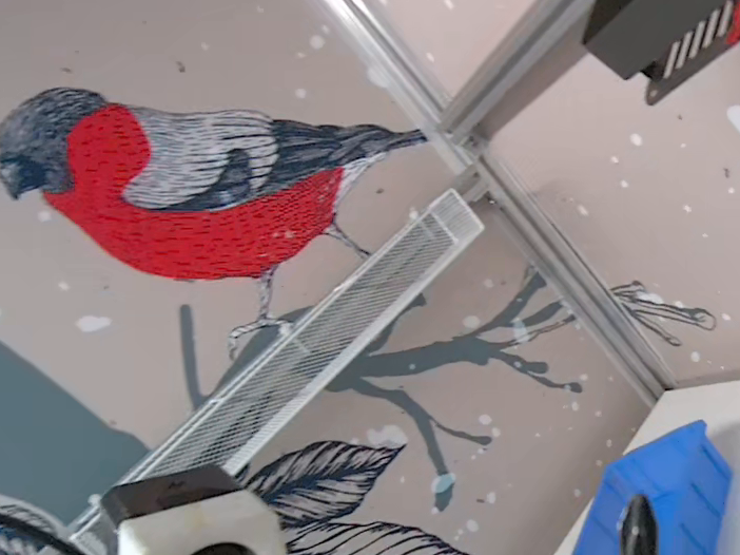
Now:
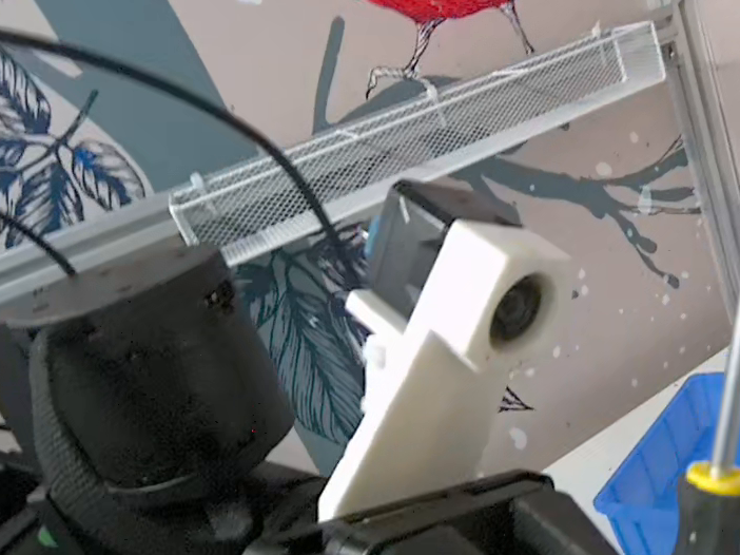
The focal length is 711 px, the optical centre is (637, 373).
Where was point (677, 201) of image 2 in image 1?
[549, 318]
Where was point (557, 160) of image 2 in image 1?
[425, 333]
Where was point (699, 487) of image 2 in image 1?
moved
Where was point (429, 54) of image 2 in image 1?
[275, 298]
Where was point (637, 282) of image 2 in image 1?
[543, 402]
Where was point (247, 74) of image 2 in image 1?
[116, 388]
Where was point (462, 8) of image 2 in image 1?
[291, 248]
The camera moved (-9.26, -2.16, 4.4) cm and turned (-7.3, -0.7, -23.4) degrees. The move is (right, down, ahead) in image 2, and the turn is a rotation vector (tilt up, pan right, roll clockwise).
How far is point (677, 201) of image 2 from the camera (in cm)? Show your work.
Same point in image 1: (549, 318)
Lens distortion: small, but non-square pixels can throw off triangulation
Depth by eye ~ 87.3 cm
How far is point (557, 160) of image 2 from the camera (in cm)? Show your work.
Same point in image 1: (425, 333)
Lens distortion: small, but non-square pixels can throw off triangulation
Depth by eye ~ 78.2 cm
